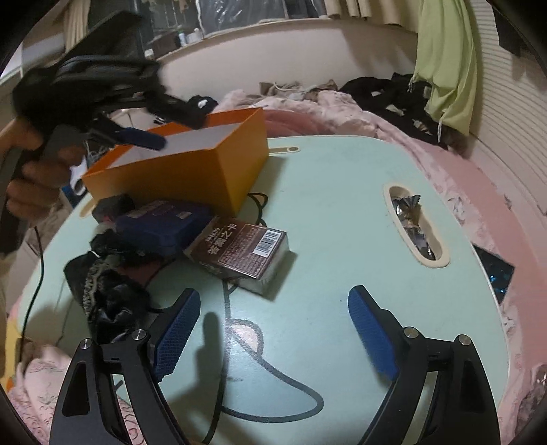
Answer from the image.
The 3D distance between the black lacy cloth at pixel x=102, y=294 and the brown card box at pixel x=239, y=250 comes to 4in.
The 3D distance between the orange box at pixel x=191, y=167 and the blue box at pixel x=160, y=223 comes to 2in.
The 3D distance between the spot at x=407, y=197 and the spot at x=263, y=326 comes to 7in.
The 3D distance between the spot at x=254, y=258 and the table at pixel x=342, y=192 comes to 5in.
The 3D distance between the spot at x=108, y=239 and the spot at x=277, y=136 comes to 12in.
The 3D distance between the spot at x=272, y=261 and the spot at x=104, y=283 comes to 4in.
